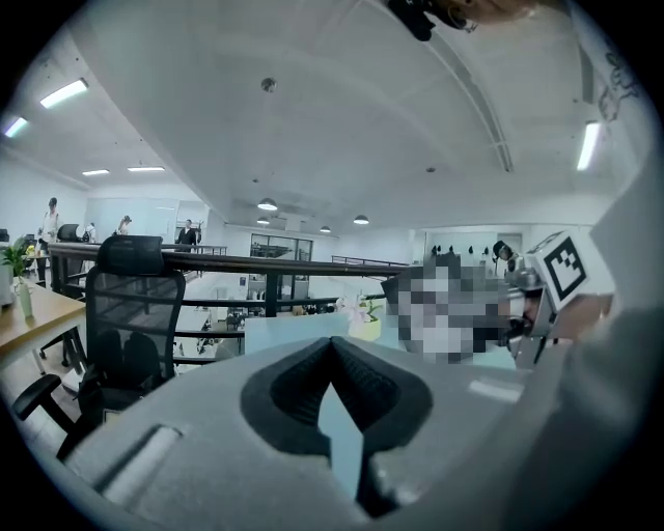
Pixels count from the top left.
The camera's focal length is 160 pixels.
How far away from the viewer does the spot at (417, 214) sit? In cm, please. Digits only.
378.6
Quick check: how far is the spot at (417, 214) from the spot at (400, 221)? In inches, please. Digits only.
25.5
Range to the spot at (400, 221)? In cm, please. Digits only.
439.2
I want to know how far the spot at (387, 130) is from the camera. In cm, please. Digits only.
197.2
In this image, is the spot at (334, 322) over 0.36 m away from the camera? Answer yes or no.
Yes.
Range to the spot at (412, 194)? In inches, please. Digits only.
128.9
